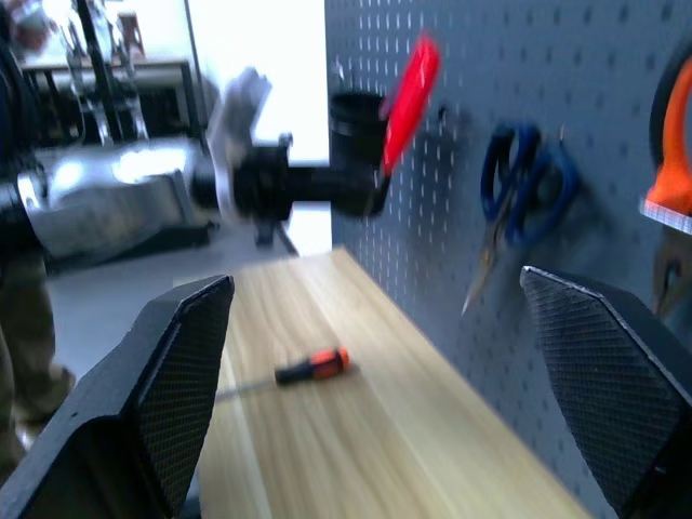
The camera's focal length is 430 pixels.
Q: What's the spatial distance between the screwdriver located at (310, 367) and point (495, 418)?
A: ~7.8 in
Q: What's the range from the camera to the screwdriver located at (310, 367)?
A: ~18.6 in
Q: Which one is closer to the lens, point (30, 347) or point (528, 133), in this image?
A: Point (528, 133)
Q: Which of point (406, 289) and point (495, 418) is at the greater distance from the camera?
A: Point (406, 289)
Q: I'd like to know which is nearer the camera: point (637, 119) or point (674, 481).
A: Point (674, 481)
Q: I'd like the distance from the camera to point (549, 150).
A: ~10.4 in
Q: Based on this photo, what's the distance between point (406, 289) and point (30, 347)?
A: ~35.4 in
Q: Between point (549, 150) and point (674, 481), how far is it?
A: ~9.4 in
